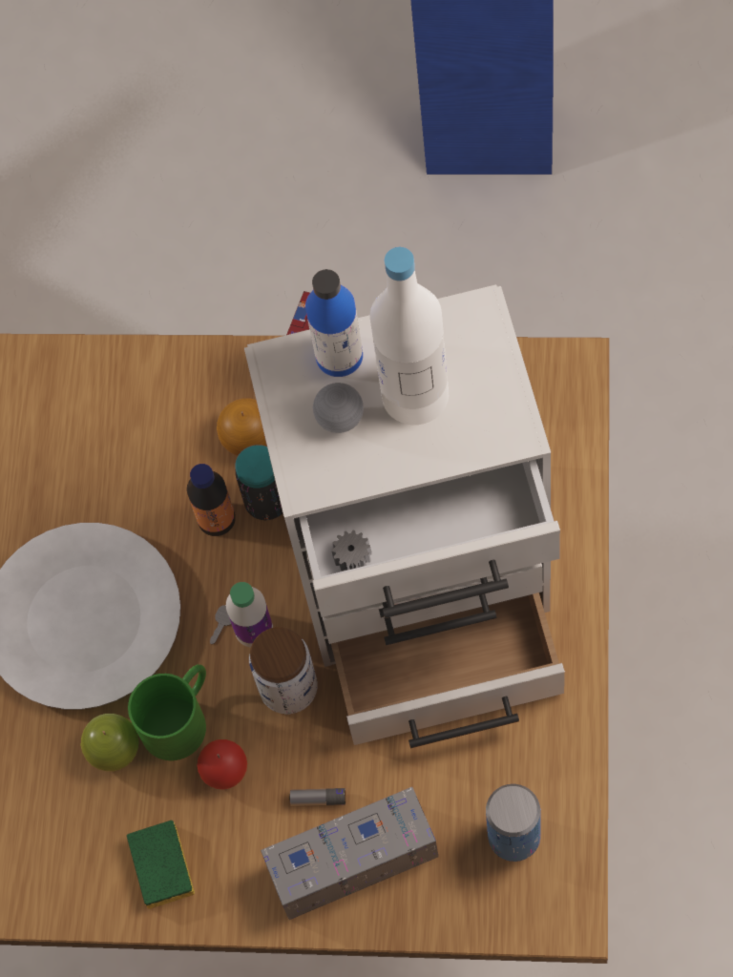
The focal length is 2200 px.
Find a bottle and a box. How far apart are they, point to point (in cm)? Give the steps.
Bottle: pixel (247, 613), depth ≈ 281.1 cm
Box: pixel (350, 853), depth ≈ 270.0 cm
Difference across the image ≈ 31.7 cm
Depth difference = 281.1 − 270.0 = 11.1 cm
Total distance = √(difference across the image² + depth difference²) = √(31.7² + 11.1²) = 33.6 cm
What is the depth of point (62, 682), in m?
2.893
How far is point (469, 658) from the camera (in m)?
2.862
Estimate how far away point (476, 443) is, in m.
2.465
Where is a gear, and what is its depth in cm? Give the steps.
Position in the image: (351, 550)
Edge pixels: (332, 553), (370, 545)
Apparent size = √((370 − 332)² + (553 − 545)²) = 39 px
Physical size ≈ 4.4 cm
Depth = focal length × physical size / apparent size = 2200 × 4.4 / 39 = 248.2 cm
